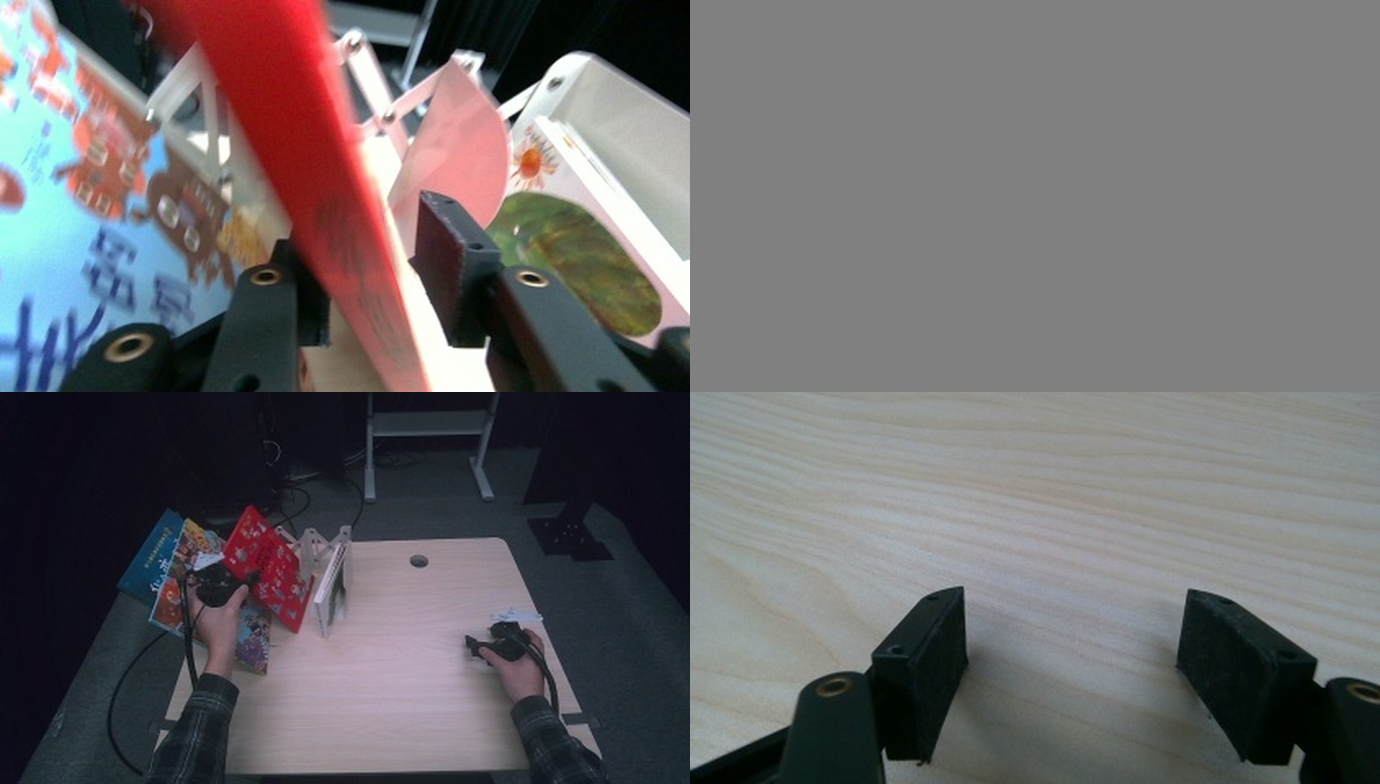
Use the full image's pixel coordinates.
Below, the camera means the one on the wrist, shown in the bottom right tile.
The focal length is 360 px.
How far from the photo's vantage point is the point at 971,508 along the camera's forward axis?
5.36 inches

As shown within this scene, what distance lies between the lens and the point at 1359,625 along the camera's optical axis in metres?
0.111

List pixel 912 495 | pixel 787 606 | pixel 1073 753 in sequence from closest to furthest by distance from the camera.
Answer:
pixel 1073 753 < pixel 787 606 < pixel 912 495

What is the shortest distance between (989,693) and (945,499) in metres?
0.077

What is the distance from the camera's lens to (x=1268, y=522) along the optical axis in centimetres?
13.2

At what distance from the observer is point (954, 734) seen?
0.096m

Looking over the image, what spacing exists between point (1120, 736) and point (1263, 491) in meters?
0.112

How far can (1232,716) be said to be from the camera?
7.0 cm

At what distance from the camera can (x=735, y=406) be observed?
0.169 meters

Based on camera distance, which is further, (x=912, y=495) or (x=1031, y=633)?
(x=912, y=495)

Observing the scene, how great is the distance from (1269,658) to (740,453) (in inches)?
7.91

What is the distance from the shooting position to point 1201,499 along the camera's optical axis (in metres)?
0.139

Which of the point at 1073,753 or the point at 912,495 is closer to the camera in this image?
the point at 1073,753

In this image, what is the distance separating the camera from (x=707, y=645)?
0.357 ft

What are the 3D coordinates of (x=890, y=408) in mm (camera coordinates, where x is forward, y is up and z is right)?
(168, 85, -68)

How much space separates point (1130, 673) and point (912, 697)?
0.064 meters

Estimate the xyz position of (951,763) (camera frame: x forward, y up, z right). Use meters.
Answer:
(0.092, -0.045, -0.021)
